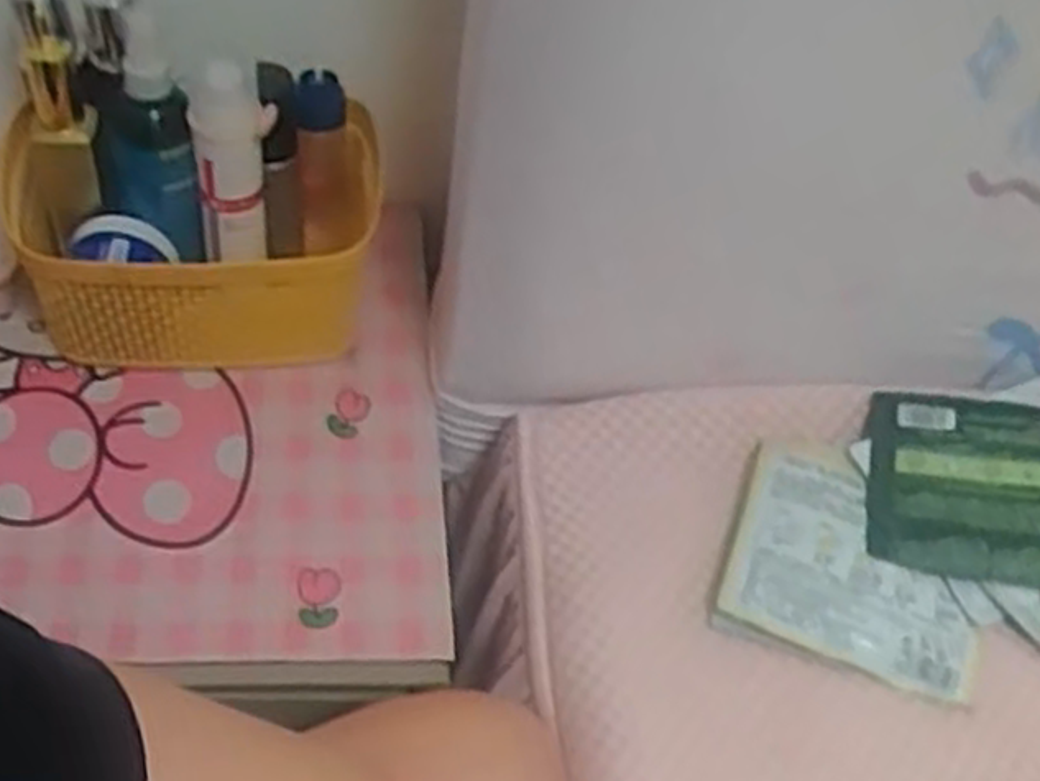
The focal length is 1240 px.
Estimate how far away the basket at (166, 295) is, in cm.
78.1
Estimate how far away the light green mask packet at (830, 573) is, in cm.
68.9
